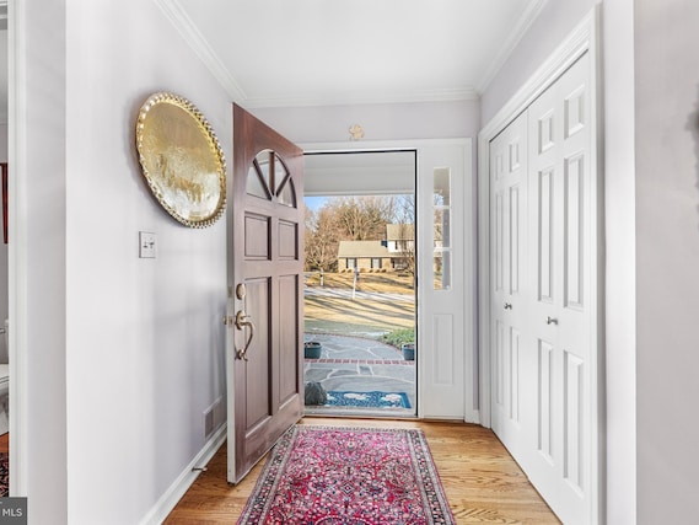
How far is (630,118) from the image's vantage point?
50.1 inches

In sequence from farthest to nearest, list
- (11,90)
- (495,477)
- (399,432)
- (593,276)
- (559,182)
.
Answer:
1. (399,432)
2. (495,477)
3. (559,182)
4. (593,276)
5. (11,90)

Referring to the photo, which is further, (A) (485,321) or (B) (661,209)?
(A) (485,321)

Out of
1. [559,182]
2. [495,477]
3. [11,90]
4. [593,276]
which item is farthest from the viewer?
[495,477]

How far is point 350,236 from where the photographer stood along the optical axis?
6.11m

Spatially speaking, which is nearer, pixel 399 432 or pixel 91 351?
pixel 91 351

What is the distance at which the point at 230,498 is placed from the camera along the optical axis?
191 cm

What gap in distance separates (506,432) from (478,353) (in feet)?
1.89

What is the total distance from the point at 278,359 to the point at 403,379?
2.03 meters

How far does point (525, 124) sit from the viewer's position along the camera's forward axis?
215 cm

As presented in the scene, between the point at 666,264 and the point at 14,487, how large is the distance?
2137 mm

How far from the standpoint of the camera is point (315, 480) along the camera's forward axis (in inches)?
81.4

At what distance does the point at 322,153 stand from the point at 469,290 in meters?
1.54

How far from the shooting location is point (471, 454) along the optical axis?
2.41 metres

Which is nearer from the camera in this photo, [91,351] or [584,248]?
[91,351]

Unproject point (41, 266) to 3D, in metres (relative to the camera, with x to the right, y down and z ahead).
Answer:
(-0.99, 0.01, 1.18)

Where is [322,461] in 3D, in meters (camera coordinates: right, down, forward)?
(-0.16, 1.18, 2.25)

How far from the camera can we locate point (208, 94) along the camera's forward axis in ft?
7.70

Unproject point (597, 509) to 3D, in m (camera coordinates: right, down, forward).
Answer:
(0.92, 0.92, 1.46)

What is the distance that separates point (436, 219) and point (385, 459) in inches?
67.1

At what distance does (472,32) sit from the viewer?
2.15m

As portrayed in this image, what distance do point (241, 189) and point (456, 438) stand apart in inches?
84.6

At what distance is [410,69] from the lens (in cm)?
253
